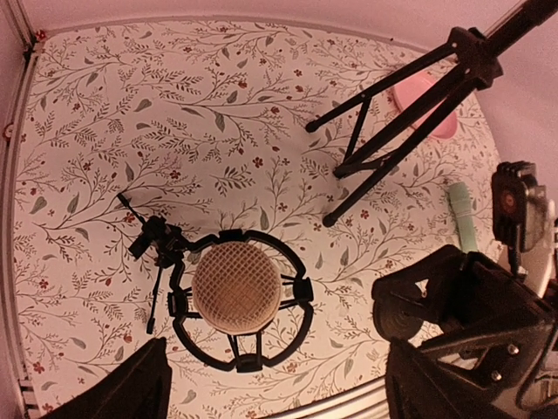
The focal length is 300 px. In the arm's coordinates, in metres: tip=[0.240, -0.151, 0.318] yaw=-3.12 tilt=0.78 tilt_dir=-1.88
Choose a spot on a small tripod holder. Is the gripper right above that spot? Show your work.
Small tripod holder: pixel (477, 51)
Going straight down, the gripper lands at: (245, 334)
Error right in the image: about 0.181 m
Error up in the image: about 0.206 m
Image right, in the arm's axes = (cos(yaw), sin(yaw)) = (cos(-3.12), sin(-3.12)) = (-1.000, -0.022)
Image up, in the arm's axes = (-sin(yaw), cos(yaw)) = (0.022, -1.000)
Move = error right * image right + error up * image up = 0.181 * (-1.000, -0.022) + 0.206 * (0.022, -1.000) = (-0.176, -0.210) m
Goal = tip + move = (0.240, -0.151) + (-0.176, -0.210) = (0.064, -0.361) m
Length of the move = sqrt((-0.176)^2 + (-0.210)^2) = 0.274 m
Lined up (within 0.02 m)? 0.274 >= 0.02, so no
